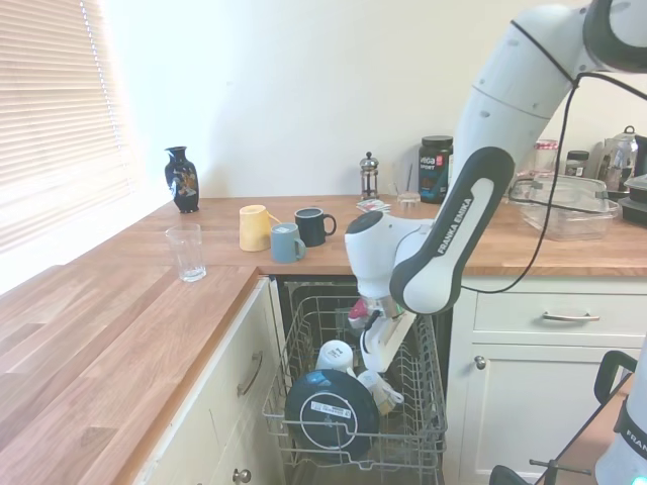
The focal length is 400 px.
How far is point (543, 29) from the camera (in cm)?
45.1
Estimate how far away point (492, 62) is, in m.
0.49
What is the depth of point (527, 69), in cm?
46.5
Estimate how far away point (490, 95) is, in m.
0.49
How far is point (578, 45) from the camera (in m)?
0.46
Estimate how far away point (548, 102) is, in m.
0.48
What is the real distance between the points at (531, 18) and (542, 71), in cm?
6.1
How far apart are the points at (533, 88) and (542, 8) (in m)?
0.09
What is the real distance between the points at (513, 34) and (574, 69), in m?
0.08
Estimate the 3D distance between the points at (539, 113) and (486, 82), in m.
0.07
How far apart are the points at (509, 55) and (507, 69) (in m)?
0.02
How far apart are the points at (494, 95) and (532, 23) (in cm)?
8.2
